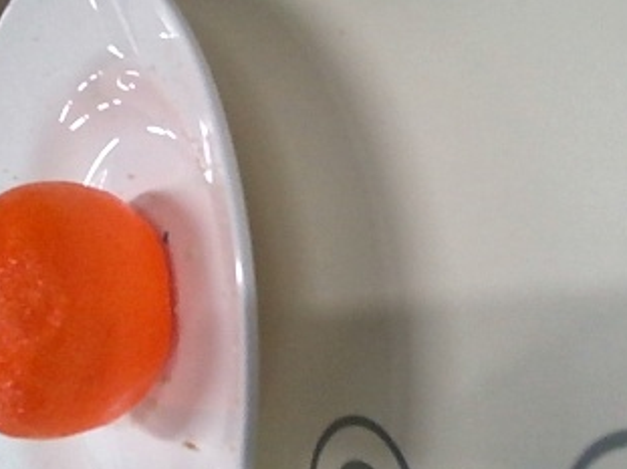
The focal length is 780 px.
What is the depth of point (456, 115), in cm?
14.8
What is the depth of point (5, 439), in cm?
29.7
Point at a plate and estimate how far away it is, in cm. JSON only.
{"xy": [95, 93], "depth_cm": 26.1}
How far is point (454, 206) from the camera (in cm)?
14.8
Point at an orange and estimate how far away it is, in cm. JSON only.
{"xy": [55, 294], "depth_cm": 19.8}
